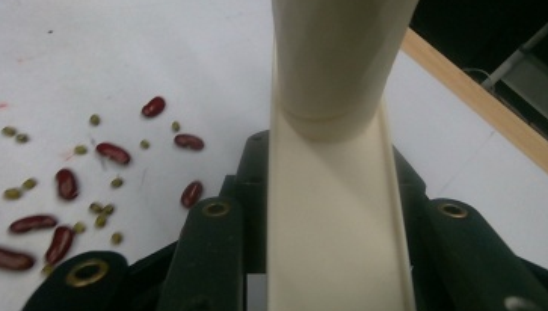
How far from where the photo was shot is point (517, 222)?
0.227 metres

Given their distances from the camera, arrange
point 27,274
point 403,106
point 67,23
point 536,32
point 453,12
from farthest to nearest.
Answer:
point 453,12, point 536,32, point 403,106, point 67,23, point 27,274

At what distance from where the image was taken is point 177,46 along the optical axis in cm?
23.2

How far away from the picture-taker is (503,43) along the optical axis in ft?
4.321

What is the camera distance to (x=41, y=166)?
156mm

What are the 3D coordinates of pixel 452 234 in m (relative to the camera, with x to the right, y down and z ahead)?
(0.035, 0.016, 0.063)

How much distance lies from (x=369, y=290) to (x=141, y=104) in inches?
6.68

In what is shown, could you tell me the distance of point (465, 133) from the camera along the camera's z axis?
272 millimetres

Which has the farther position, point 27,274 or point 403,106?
point 403,106

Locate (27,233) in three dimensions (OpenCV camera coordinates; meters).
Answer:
(-0.100, 0.032, 0.138)

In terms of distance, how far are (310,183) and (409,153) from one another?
0.595ft

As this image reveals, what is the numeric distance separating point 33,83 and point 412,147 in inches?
9.58

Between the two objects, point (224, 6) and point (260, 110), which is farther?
point (224, 6)

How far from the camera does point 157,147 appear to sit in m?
0.180

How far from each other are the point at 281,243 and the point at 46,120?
6.22 inches

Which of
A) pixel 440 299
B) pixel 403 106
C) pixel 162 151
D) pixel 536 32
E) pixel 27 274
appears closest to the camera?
pixel 440 299

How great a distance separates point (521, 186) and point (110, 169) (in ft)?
0.961

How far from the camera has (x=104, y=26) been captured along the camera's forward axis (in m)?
0.222

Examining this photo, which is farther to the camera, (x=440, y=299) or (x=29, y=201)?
(x=29, y=201)

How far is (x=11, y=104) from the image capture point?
0.170m

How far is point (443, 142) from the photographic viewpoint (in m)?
0.256

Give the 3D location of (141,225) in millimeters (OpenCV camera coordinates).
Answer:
(-61, 32, 154)
